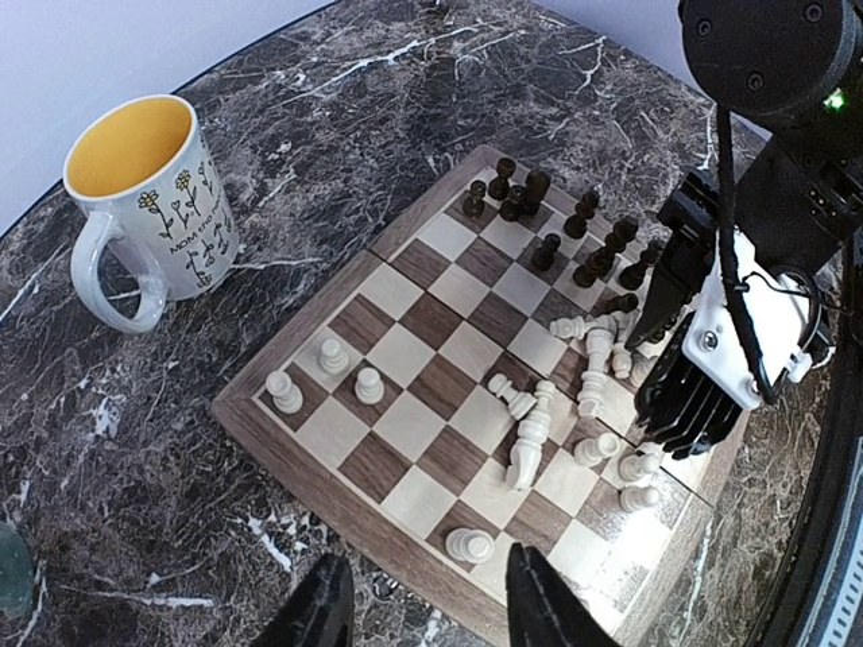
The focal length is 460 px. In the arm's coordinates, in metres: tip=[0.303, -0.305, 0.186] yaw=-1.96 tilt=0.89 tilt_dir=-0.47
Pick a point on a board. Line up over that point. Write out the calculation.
Board: pixel (445, 306)
Going straight down, the gripper lands at: (402, 554)
Error right in the image ≈ 0.027 m
Error up in the image ≈ 0.146 m
Image right, in the arm's axes = (cos(yaw), sin(yaw)) = (cos(-1.96), sin(-1.96)) = (-0.379, -0.925)
Image up, in the arm's axes = (-sin(yaw), cos(yaw)) = (0.925, -0.379)
Move = error right × image right + error up × image up = 0.027 × (-0.379, -0.925) + 0.146 × (0.925, -0.379) = (0.125, -0.080) m
New position = tip + move = (0.303, -0.305) + (0.125, -0.080) = (0.428, -0.385) m
Length of the move = √(0.125² + (-0.080)²) = 0.148 m
Lined up to begin with (within 0.02 m)? 0.148 ≥ 0.02, so no
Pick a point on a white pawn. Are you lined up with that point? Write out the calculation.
White pawn: pixel (286, 394)
Going straight down, the gripper lands at: (402, 554)
Error right in the image ≈ -0.061 m
Error up in the image ≈ 0.080 m
Image right, in the arm's axes = (cos(yaw), sin(yaw)) = (cos(-1.96), sin(-1.96)) = (-0.379, -0.925)
Image up, in the arm's axes = (-sin(yaw), cos(yaw)) = (0.925, -0.379)
Move = error right × image right + error up × image up = -0.061 × (-0.379, -0.925) + 0.080 × (0.925, -0.379) = (0.097, 0.026) m
New position = tip + move = (0.303, -0.305) + (0.097, 0.026) = (0.400, -0.279) m
Length of the move = √(0.097² + 0.026²) = 0.100 m
Lined up (within 0.02 m)? 0.100 ≥ 0.02, so no
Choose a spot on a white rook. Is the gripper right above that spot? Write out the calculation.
White rook: pixel (591, 450)
Going straight down, the gripper lands at: (402, 554)
Error right in the image ≈ 0.103 m
Error up in the image ≈ 0.051 m
Image right, in the arm's axes = (cos(yaw), sin(yaw)) = (cos(-1.96), sin(-1.96)) = (-0.379, -0.925)
Image up, in the arm's axes = (-sin(yaw), cos(yaw)) = (0.925, -0.379)
Move = error right × image right + error up × image up = 0.103 × (-0.379, -0.925) + 0.051 × (0.925, -0.379) = (0.008, -0.115) m
New position = tip + move = (0.303, -0.305) + (0.008, -0.115) = (0.311, -0.420) m
Length of the move = √(0.008² + (-0.115)²) = 0.115 m
Lined up (within 0.02 m)? 0.115 ≥ 0.02, so no
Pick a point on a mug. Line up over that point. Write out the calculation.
Mug: pixel (139, 171)
Going straight down, the gripper lands at: (402, 554)
Error right in the image ≈ -0.179 m
Error up in the image ≈ 0.216 m
Image right, in the arm's axes = (cos(yaw), sin(yaw)) = (cos(-1.96), sin(-1.96)) = (-0.379, -0.925)
Image up, in the arm's axes = (-sin(yaw), cos(yaw)) = (0.925, -0.379)
Move = error right × image right + error up × image up = -0.179 × (-0.379, -0.925) + 0.216 × (0.925, -0.379) = (0.268, 0.084) m
New position = tip + move = (0.303, -0.305) + (0.268, 0.084) = (0.571, -0.221) m
Length of the move = √(0.268² + 0.084²) = 0.281 m
Lined up to begin with (within 0.02 m)? 0.281 ≥ 0.02, so no
